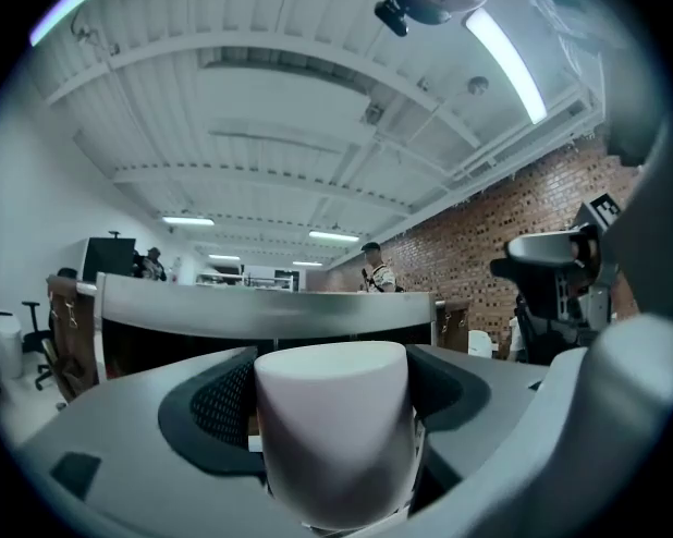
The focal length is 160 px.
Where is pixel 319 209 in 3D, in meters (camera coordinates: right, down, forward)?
(-0.362, -1.275, 3.391)

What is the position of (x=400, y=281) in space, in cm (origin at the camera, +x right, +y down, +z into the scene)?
(139.3, 27.7, 346.2)

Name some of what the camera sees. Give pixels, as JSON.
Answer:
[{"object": "white cup", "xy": [332, 426]}]

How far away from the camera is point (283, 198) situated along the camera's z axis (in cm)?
292.9

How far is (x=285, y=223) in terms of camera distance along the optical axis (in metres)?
4.037

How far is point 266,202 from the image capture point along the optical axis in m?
3.011

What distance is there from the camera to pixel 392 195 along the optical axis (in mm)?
2864

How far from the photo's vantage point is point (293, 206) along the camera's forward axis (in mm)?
3223

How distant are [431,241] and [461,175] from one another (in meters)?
1.240

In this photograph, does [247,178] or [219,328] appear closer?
[219,328]

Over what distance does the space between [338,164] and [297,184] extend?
705mm

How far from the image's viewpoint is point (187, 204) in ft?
8.728

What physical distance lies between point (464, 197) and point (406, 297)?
9.179 ft

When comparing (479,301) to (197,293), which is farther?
(479,301)

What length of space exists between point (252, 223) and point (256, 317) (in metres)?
4.188

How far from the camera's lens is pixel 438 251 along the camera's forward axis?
2607mm

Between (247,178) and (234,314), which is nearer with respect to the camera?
(234,314)

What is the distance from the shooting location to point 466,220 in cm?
211.8
